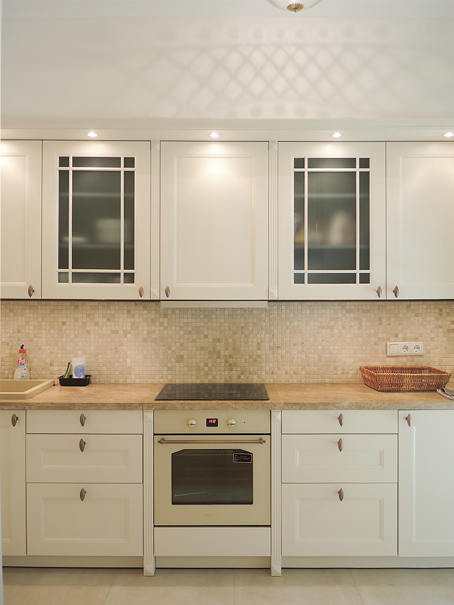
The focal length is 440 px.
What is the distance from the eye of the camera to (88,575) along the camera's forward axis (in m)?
2.25

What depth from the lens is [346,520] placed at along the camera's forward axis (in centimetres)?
224

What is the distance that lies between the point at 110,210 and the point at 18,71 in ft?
2.71

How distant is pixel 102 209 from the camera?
2447 mm

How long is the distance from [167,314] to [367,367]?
1.29 m

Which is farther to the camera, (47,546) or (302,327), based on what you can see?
(302,327)

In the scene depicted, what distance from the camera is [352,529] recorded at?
7.36 ft

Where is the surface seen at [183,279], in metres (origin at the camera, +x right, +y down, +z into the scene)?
(-0.24, -0.13, 2.43)

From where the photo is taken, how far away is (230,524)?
2.24 m

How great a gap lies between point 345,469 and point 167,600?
1.06 meters

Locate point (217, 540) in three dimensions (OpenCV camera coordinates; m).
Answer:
(-0.05, 1.21, 2.23)

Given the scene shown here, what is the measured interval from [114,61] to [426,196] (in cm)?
182

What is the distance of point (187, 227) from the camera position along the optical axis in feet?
7.96

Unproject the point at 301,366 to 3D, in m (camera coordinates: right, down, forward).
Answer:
(0.46, 0.40, 2.73)

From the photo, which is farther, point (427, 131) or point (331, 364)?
point (331, 364)

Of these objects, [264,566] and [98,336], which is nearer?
[264,566]

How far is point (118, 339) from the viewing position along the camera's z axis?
2.73 m

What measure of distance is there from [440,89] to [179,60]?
1.37m

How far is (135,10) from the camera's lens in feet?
7.54

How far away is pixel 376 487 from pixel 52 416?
170 cm

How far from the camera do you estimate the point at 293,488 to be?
7.38 ft
